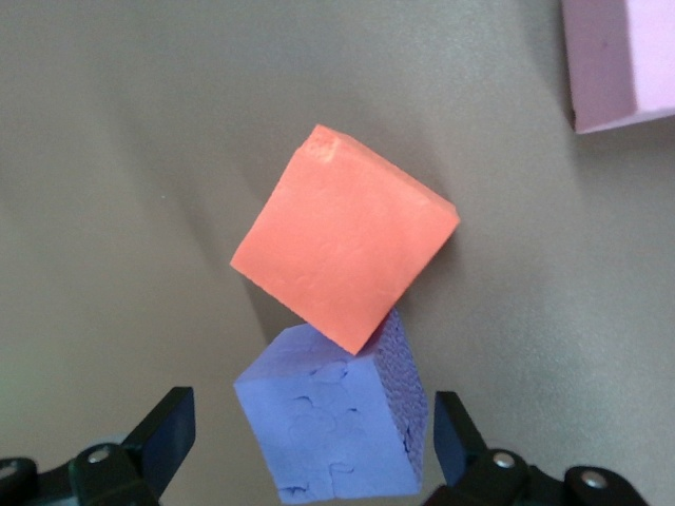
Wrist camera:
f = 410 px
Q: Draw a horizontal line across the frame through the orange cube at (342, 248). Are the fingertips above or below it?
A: below
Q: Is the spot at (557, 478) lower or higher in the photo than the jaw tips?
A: lower
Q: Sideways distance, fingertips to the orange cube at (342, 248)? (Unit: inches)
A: 0.4 to the right
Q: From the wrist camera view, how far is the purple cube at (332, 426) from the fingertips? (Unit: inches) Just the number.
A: 0.4
